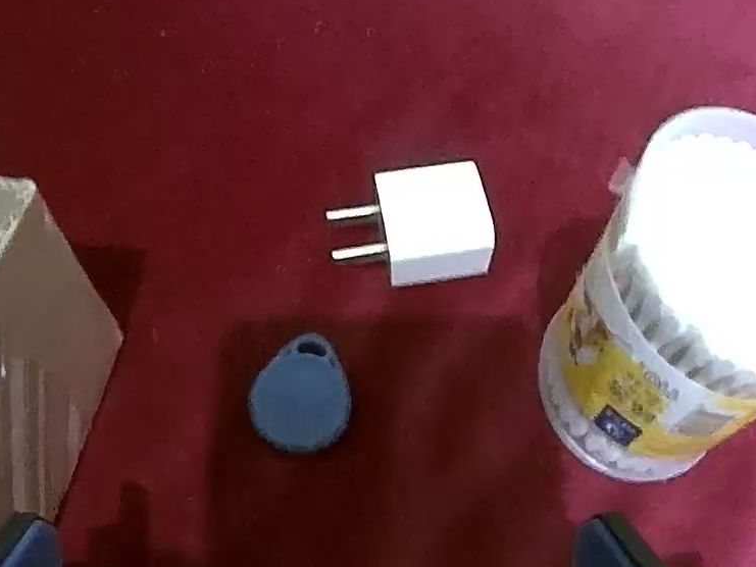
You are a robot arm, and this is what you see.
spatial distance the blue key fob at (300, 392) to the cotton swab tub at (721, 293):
10.8 centimeters
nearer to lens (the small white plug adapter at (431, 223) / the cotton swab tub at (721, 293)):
the cotton swab tub
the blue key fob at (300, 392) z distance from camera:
16.8 centimeters
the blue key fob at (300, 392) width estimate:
2.9 centimeters
